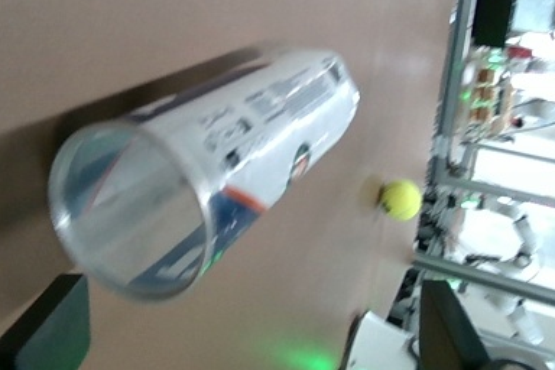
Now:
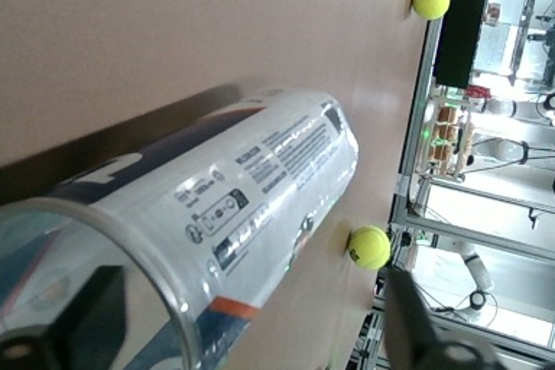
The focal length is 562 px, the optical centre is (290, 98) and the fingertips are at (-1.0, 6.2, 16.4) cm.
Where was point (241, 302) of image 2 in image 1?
[246, 196]
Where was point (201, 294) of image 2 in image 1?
[214, 183]
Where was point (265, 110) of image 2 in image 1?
[272, 65]
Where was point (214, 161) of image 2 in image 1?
[228, 99]
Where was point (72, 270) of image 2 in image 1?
[133, 181]
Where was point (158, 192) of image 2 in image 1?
[186, 118]
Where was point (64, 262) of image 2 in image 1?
[125, 176]
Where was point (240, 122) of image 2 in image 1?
[251, 73]
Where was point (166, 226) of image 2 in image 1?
[191, 139]
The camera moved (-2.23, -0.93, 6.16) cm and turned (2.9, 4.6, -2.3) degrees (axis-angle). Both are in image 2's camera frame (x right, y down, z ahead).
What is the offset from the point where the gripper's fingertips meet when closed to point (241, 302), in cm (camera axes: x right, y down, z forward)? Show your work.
Match in image 1: (246, 196)
Lens distortion: small
Without the rotation = (246, 196) rotated by (-2.9, -4.6, 2.3) degrees = (195, 224)
Shift in y = 224 - 302 = -78 px
Pixels from centre = 224 - 98 = 126 px
Depth = (focal length × move down - pixels from centre × move ahead) / shift = (562 × (-0.93) - 126 × 6.16) / (-78) = (-522.66 - 776.16) / (-78) = -1298.82 / (-78) = 16.7 cm
Right of the camera = (x - centre x) × depth / focal length = (241 - 290) × 16.7 / 562 = -1.5 cm
Down from the camera = (y - centre y) × depth / focal length = (302 - 98) × 16.7 / 562 = 6.1 cm
Offset = (right, down, depth) - fingertips = (-1.5, 6.1, 16.7) - (-1.0, 6.2, 16.4) = (-0.5, -0.1, 0.3) cm
Between the fingers? yes
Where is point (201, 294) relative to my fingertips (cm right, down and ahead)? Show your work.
Match in image 1: (214, 183)
Lens distortion: small
Without the rotation = (214, 183) rotated by (-2.9, -4.6, 2.3) degrees = (163, 210)
Shift in y = 210 - 294 = -84 px
Pixels from centre = 210 - 98 = 112 px
Depth = (focal length × move down - pixels from centre × move ahead) / shift = (562 × (-0.93) - 112 × 6.16) / (-84) = (-522.66 - 689.92) / (-84) = -1212.58 / (-84) = 14.4 cm
Right of the camera = (x - centre x) × depth / focal length = (201 - 290) × 14.4 / 562 = -2.3 cm
Down from the camera = (y - centre y) × depth / focal length = (294 - 98) × 14.4 / 562 = 5.0 cm
Offset = (right, down, depth) - fingertips = (-2.3, 5.0, 14.4) - (-1.0, 6.2, 16.4) = (-1.3, -1.2, -2.0) cm
Between the fingers? maybe
